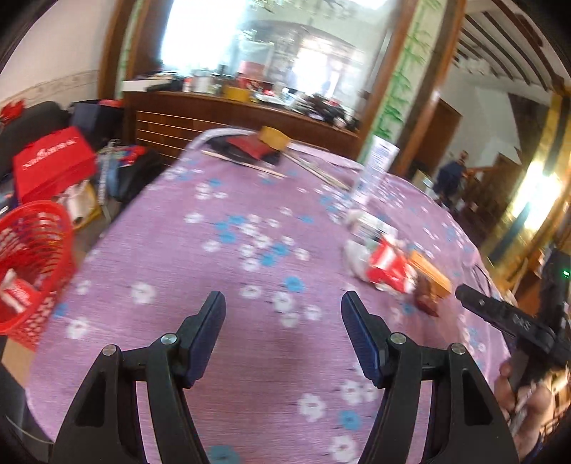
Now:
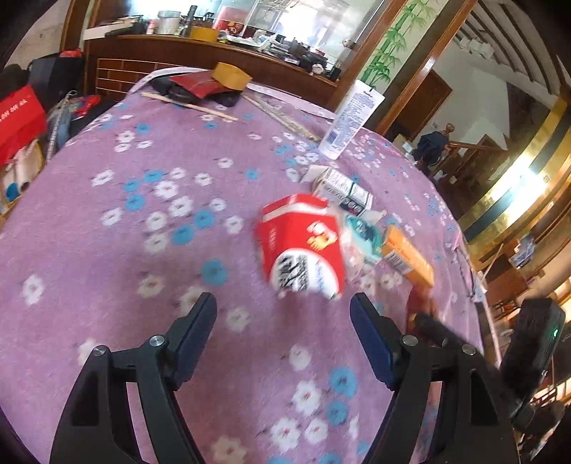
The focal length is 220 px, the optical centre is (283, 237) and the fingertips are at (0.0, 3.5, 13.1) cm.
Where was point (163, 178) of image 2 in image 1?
[243, 221]
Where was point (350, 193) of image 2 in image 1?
[380, 229]
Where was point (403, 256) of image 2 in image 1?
[424, 271]
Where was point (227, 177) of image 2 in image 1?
[289, 221]
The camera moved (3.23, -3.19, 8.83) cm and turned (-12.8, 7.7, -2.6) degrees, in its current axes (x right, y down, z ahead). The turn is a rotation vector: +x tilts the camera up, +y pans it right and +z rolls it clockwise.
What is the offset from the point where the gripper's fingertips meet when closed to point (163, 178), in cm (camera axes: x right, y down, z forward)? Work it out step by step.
In image 1: (243, 221)
Lens distortion: too large to triangulate
Depth by eye ≈ 20.3 cm
Right of the camera ≈ -12.9 cm
Down from the camera ≈ -6.3 cm
From the fingertips = (right, down, depth) - fingertips = (-12.9, -6.3, 20.3) - (0.0, 3.5, 13.1) = (-12.9, -9.8, 7.2) cm
Between the fingers? no
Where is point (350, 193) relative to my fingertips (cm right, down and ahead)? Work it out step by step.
In image 1: (380, 229)
Lens distortion: small
With the camera's turn undone = (380, 229) rotated by (12.8, -7.7, 2.6) degrees = (350, 184)
Disparity in y = 184 - 193 = -9 px, too small to triangulate
Depth by eye ≈ 27.1 cm
Right of the camera ≈ 8.6 cm
Down from the camera ≈ -5.6 cm
From the fingertips = (right, down, depth) - fingertips = (8.6, -5.6, 27.1) - (0.0, 3.5, 13.1) = (8.6, -9.1, 14.0) cm
Between the fingers? no
